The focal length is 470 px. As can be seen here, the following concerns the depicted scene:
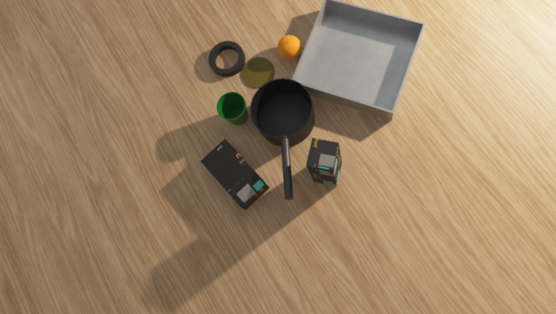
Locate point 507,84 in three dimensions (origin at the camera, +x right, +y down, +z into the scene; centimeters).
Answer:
(62.0, -19.7, 126.6)

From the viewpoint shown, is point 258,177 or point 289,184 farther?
point 258,177

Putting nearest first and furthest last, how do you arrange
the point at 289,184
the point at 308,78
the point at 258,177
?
the point at 289,184 → the point at 258,177 → the point at 308,78

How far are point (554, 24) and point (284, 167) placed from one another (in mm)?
845

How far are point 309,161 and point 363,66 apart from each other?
15.79 inches

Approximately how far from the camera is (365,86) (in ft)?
4.359

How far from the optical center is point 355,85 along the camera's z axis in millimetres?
1335

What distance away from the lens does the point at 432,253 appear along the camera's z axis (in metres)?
1.193

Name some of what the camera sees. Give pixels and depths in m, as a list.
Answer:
- box (234, 174): 1.270 m
- coaster (258, 71): 1.395 m
- pot (283, 118): 1.346 m
- cup (233, 108): 1.376 m

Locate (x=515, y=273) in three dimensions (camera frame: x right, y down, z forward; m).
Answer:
(0.581, 0.285, 1.149)

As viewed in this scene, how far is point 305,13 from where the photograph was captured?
1422 millimetres

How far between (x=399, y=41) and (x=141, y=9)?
2.709 feet

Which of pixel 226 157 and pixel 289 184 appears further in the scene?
pixel 226 157

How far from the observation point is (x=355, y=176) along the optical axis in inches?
50.14

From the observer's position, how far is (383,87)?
1.319 m

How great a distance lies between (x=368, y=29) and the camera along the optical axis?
1.371m

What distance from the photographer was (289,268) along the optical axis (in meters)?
1.243

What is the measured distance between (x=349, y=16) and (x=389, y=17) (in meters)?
0.128
